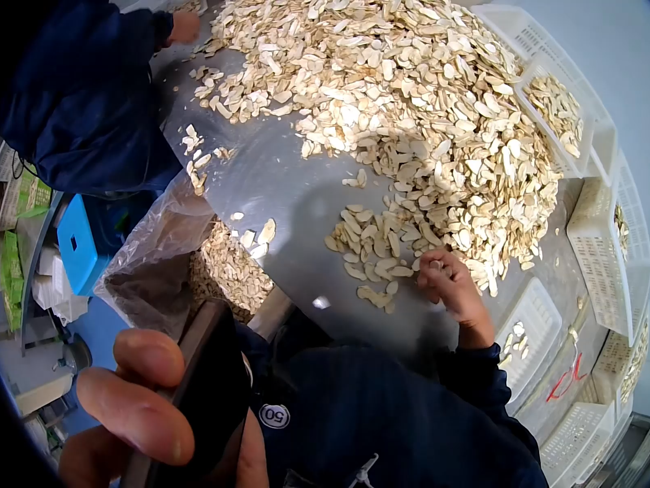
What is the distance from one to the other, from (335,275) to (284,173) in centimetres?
19.7

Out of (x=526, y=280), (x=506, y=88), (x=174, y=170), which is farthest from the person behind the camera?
(x=174, y=170)

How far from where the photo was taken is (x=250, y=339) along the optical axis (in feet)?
0.80

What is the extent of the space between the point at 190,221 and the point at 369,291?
1.914ft

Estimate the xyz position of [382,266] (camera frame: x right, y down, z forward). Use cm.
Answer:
(9.7, 3.9, 41.5)

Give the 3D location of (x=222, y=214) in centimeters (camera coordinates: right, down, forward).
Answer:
(-18.3, -5.2, 41.6)

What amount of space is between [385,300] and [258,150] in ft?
1.16

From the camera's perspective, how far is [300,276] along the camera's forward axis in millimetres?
410

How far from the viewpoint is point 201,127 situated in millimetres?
428

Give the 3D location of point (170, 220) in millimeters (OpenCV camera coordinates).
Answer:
(-450, -65, 615)

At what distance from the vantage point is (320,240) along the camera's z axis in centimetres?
41.5

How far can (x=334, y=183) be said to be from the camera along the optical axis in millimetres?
426

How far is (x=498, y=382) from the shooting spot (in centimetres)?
27.6

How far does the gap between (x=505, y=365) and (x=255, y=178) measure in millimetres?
675

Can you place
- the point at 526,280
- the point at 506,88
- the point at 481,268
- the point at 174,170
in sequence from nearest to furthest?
1. the point at 506,88
2. the point at 481,268
3. the point at 526,280
4. the point at 174,170

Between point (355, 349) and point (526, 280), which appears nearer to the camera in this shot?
point (355, 349)

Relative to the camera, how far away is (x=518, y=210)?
0.33 m

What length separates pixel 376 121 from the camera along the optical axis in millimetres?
391

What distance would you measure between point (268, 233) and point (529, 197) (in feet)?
1.56

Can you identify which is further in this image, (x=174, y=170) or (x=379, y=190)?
(x=174, y=170)

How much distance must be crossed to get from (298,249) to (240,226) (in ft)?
0.36

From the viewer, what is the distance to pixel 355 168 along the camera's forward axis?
17.02 inches

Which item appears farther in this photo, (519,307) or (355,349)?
(519,307)
